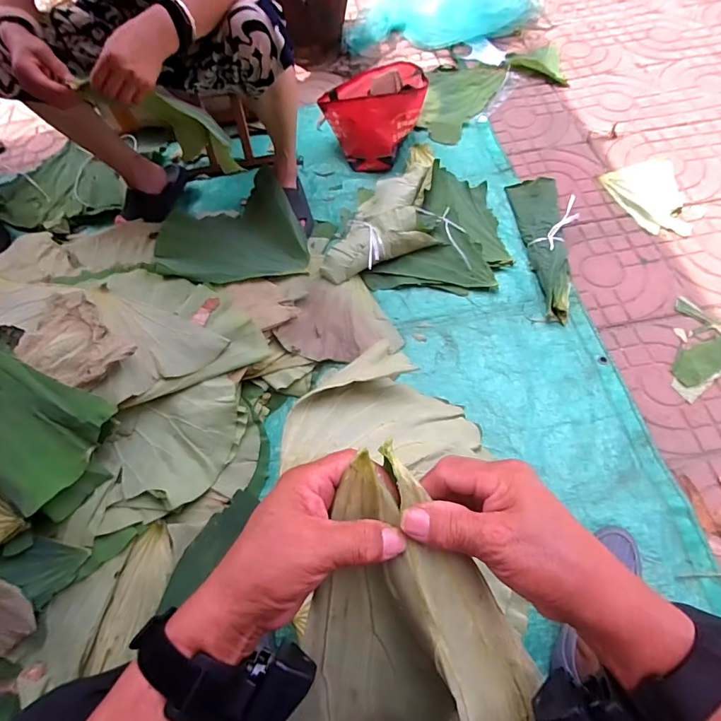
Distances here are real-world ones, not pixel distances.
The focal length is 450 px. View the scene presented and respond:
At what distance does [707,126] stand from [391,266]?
101.3cm

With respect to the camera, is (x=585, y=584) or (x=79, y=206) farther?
(x=79, y=206)

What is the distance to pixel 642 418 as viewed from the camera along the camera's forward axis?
0.879 meters

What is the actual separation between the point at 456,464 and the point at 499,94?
1.417m

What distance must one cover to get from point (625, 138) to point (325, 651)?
57.10 inches

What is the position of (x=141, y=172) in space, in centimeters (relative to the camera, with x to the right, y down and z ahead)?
(-56.6, -48.4, 114.9)

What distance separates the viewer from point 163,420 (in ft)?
2.823

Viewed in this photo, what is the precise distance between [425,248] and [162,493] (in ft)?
2.519

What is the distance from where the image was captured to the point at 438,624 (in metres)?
0.297

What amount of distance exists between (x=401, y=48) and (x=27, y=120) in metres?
1.286

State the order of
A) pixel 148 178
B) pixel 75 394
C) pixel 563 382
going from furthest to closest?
pixel 148 178
pixel 563 382
pixel 75 394

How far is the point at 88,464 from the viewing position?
30.28 inches

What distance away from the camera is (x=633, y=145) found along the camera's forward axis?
4.045 feet

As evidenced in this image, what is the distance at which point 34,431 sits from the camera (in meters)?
0.730

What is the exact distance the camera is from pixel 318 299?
1016 mm

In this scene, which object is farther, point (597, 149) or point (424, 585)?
point (597, 149)

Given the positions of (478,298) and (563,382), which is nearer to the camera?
(563,382)

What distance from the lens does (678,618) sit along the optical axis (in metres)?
0.251

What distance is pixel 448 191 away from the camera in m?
1.128

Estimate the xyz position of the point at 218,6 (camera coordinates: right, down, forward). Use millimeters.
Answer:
(-235, -588, 740)

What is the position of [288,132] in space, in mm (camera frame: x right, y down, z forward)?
(-164, -515, 1008)

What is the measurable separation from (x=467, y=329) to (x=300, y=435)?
1.691 feet

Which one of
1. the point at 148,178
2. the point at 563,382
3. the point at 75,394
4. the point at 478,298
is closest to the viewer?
the point at 75,394
